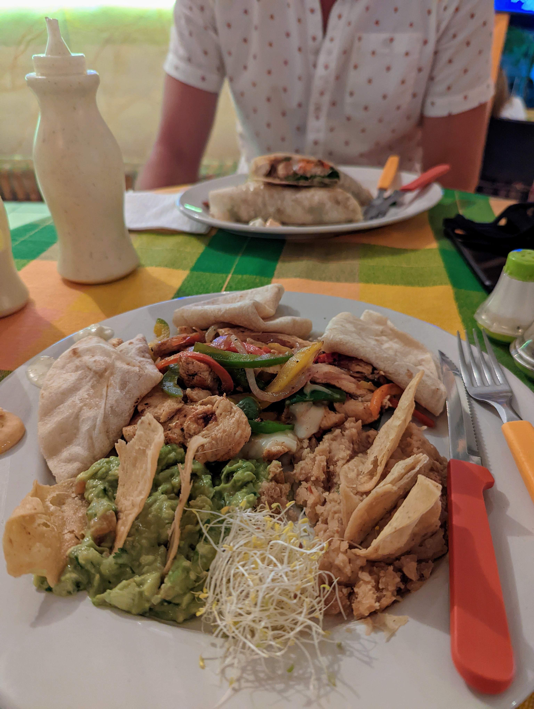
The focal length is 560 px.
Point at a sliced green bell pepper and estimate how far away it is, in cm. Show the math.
Location: (240, 358)
Edges: (193, 350), (290, 359)
Size in the image = sqrt((290 - 193)**2 + (359 - 350)**2) = 97 px
Real size ~ 6.6 cm
Distance = focal length * real size / size in the image = 560 * 6.6 / 97 = 38.1 cm
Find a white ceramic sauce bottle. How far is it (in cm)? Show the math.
Location: (79, 168)
Edges: (49, 19), (103, 281)
Size in the image = sqrt((103 - 49)**2 + (281 - 19)**2) = 268 px
Real size ~ 22.2 cm
Distance = focal length * real size / size in the image = 560 * 22.2 / 268 = 46.4 cm
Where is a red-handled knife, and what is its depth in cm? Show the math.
Location: (474, 556)
Edges: (440, 351), (488, 692)
Size in the image = sqrt((488 - 440)**2 + (692 - 351)**2) = 344 px
Real size ~ 16.7 cm
Distance = focal length * real size / size in the image = 560 * 16.7 / 344 = 27.2 cm
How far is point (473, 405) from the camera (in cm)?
37.0
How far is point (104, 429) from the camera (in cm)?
34.7
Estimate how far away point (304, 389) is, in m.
0.383
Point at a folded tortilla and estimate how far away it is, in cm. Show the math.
Location: (283, 205)
Edges: (210, 200), (360, 209)
Size in the image = sqrt((360 - 210)**2 + (209 - 200)**2) = 150 px
Real size ~ 16.6 cm
Distance = focal length * real size / size in the image = 560 * 16.6 / 150 = 62.0 cm
